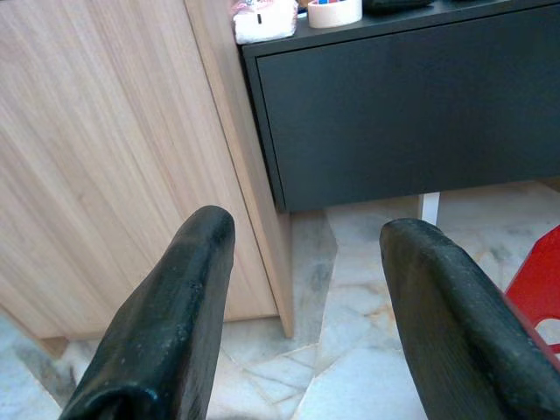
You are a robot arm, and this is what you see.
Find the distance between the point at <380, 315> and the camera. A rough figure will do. 79 cm
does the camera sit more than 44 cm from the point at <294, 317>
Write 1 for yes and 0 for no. 1
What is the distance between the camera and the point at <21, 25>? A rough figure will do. 40 cm
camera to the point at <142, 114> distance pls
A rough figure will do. 46 cm
